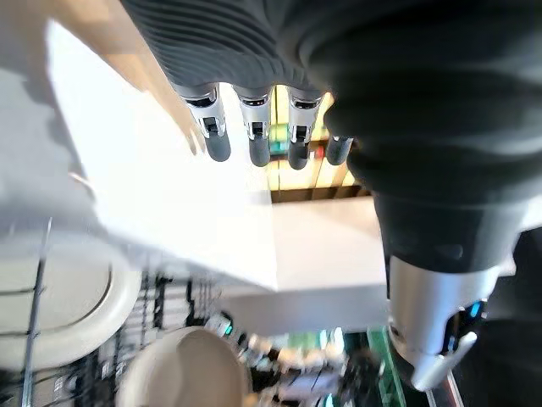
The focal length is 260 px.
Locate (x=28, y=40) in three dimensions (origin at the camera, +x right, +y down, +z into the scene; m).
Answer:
(-0.111, -0.080, 0.117)

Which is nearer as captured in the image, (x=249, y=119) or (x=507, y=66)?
(x=507, y=66)

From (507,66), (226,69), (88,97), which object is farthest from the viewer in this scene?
(88,97)

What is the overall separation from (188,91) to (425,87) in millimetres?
99

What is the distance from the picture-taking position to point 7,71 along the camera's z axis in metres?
0.11

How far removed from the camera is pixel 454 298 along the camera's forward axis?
0.460 ft

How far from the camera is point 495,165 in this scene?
91 mm

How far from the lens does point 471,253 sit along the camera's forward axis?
11.8 cm

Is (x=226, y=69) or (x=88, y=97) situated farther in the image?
(x=88, y=97)

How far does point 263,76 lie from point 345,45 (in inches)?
2.15

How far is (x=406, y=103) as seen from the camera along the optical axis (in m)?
0.09

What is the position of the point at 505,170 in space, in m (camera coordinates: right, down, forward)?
(0.079, -0.016, 0.092)

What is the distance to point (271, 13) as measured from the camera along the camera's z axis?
0.299 ft

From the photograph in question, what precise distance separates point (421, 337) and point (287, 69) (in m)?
0.18

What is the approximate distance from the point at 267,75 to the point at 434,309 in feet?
0.51

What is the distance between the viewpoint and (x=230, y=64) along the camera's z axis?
0.11 meters

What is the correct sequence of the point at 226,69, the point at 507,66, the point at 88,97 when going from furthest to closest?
the point at 88,97 → the point at 226,69 → the point at 507,66

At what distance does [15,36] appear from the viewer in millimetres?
112

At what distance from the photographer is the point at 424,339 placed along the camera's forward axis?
0.552 feet

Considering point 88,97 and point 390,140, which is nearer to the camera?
point 390,140

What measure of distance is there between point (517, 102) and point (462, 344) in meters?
0.15

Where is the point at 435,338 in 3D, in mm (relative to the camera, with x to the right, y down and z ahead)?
(98, 74, 165)
